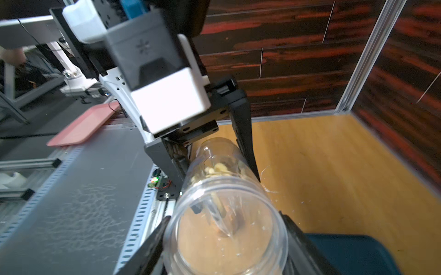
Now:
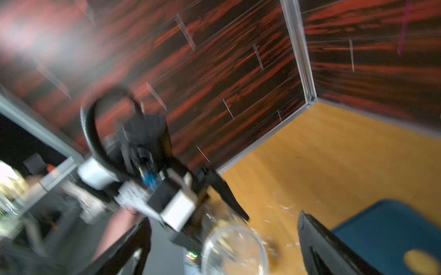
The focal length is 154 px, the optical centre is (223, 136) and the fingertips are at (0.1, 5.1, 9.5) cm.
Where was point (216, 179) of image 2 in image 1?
[243, 103]
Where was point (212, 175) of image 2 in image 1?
[241, 95]
